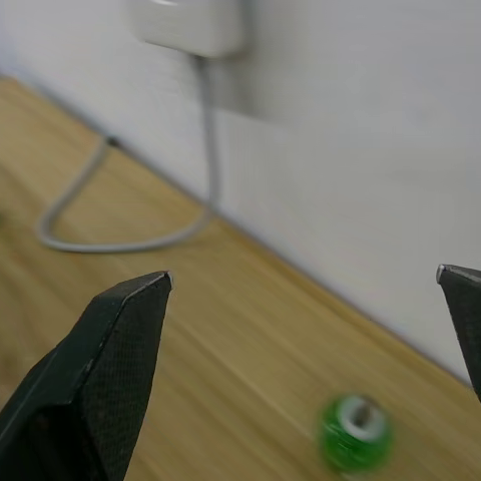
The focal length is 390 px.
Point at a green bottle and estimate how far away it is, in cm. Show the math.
Position in the image: (355, 426)
Endpoints: (320, 433), (391, 433)
Apparent size = 391 − 320 = 71 px
True size ≈ 4.1 cm
Depth = focal length × true size / apparent size = 390 × 4.1 / 71 = 22.5 cm
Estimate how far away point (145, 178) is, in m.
0.427
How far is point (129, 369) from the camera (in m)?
0.075
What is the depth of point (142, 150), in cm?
44.6
